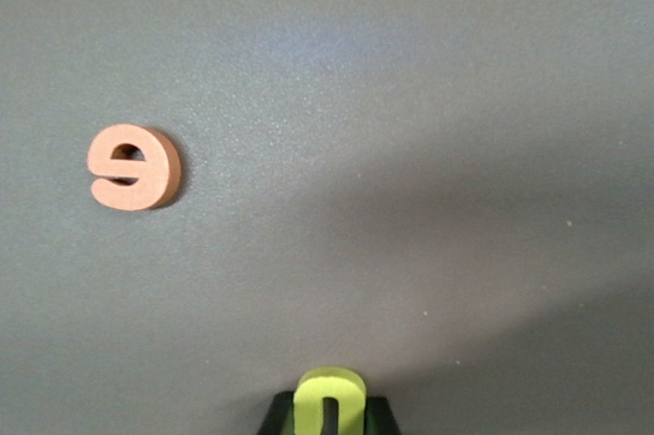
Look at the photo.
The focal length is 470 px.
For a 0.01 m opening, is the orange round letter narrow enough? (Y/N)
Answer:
N
